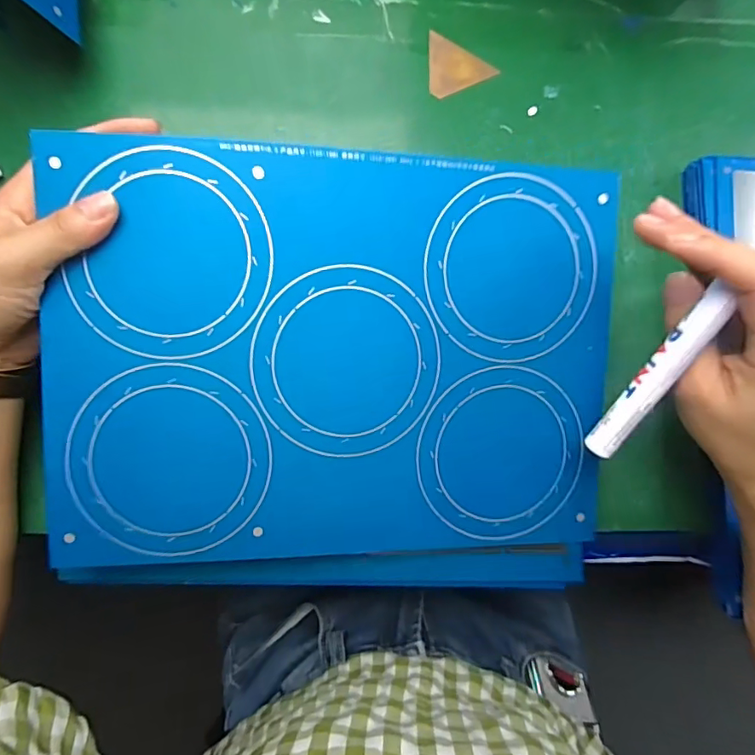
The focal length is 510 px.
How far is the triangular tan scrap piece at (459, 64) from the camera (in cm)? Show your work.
Edge pixels: (428, 71), (499, 71)
Real size ≈ 4.9 cm
Size in the image = 499 − 428 = 71 px
Depth = focal length × real size / size in the image = 510 × 4.9 / 71 = 35.2 cm
